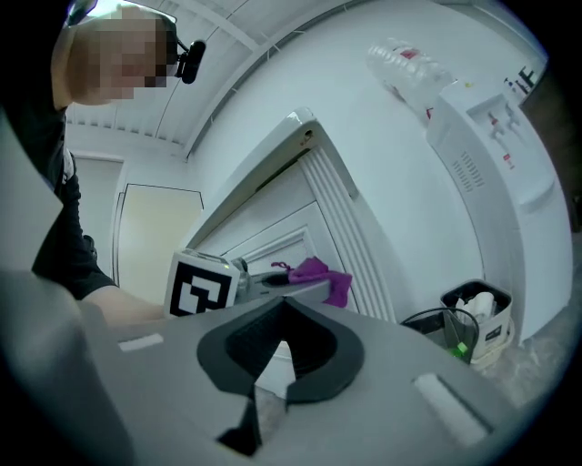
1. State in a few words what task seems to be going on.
Handling a purple cloth, perhaps
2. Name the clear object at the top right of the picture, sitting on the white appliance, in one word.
Bottle
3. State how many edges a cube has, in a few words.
It has twelve edges
4. what is distance of the point @ (291, 233) to the camera
Round it.
10 inches
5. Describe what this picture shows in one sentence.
A tilted fisheye view from a gripper shows a gray surface with a dark opening, a person wearing a head-mounted device, a black-and-white marker, a purple cloth, and a white water dispenser against a pale wall.
